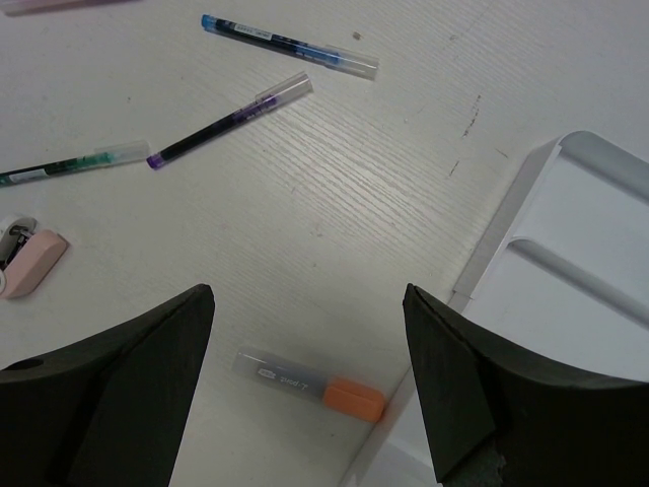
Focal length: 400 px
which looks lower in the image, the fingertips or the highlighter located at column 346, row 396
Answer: The highlighter located at column 346, row 396
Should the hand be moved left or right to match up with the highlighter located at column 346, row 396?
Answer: Right
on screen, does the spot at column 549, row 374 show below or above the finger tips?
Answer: Below
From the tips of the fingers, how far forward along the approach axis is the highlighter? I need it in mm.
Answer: 20 millimeters
